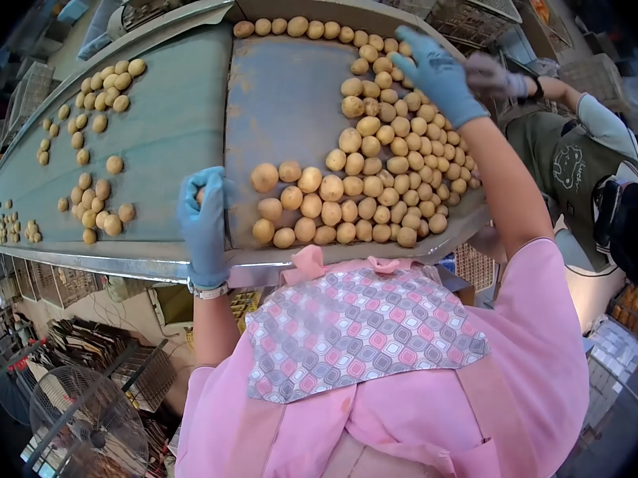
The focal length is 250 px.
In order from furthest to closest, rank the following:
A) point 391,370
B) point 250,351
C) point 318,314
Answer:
1. point 318,314
2. point 250,351
3. point 391,370

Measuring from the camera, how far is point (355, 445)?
13.9 centimetres

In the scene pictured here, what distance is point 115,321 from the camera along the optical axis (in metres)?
1.552

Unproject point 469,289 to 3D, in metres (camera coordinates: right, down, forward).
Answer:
(0.550, 0.182, 0.763)

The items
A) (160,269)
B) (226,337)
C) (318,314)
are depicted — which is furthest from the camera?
(160,269)

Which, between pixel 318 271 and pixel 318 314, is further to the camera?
pixel 318 271

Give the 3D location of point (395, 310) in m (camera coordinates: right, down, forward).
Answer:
(0.079, 0.074, 0.236)

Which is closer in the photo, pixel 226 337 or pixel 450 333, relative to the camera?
pixel 450 333

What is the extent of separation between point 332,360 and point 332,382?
2.8cm

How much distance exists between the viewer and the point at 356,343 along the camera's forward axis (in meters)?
0.217

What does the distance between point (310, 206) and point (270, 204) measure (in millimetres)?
77

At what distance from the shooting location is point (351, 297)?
280 mm

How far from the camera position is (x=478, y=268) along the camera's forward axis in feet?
3.790

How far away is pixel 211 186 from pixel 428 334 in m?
0.302

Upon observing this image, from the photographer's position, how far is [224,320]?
334mm

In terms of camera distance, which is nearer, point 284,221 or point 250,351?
point 250,351

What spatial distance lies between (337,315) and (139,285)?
1.235 metres

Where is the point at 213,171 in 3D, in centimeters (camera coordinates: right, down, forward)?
(-14.2, -9.1, 29.8)

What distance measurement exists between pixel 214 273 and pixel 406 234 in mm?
371

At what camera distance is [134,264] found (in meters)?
0.387

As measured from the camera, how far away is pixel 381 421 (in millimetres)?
144

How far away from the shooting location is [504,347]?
16.1 cm

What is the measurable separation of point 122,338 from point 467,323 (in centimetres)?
233.7
